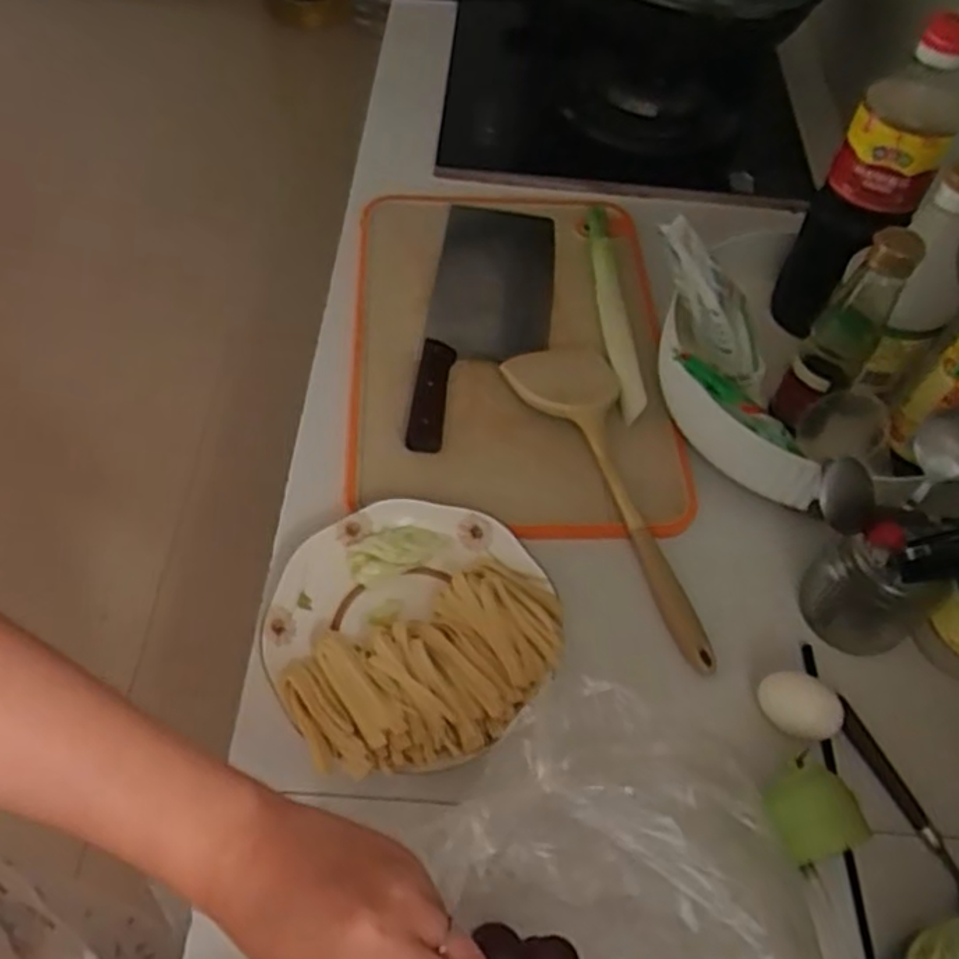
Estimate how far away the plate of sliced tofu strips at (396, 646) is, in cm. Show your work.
Endpoints: (261, 637), (562, 637)
Actual span ≈ 21.5 cm
Apparent span = 562 - 261 = 301 px
Focal length ≈ 830 px
Depth = focal length · actual span / apparent span = 830 · 21.5 / 301 = 59.3 cm
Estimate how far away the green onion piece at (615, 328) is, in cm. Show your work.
Endpoints: (589, 209), (635, 420)
Actual span ≈ 21.1 cm
Apparent span = √((635 - 589)² + (420 - 209)²) = 216 px
Depth = focal length · actual span / apparent span = 830 · 21.1 / 216 = 81.1 cm
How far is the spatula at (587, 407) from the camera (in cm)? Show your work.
Endpoints: (513, 357), (715, 670)
Actual span ≈ 30.3 cm
Apparent span = √((715 - 513)² + (670 - 357)²) = 373 px
Depth = focal length · actual span / apparent span = 830 · 30.3 / 373 = 67.4 cm
